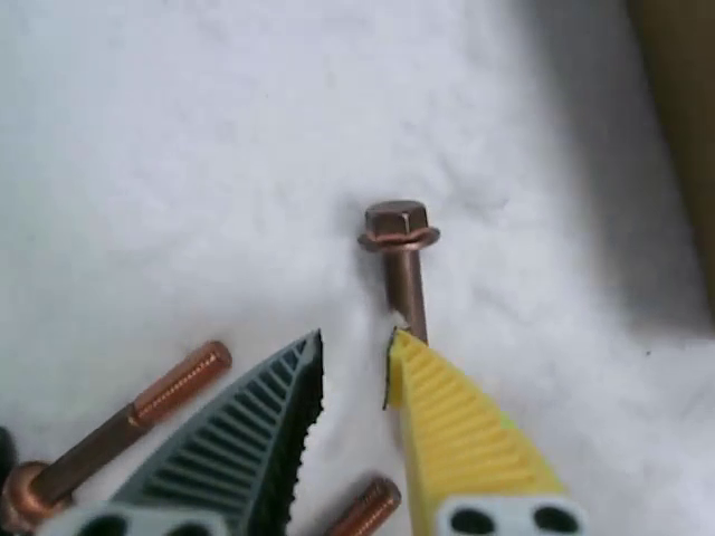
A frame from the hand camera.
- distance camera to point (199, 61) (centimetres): 11.8
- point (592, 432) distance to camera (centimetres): 14.1
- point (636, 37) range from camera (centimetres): 11.4
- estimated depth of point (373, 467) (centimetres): 14.4
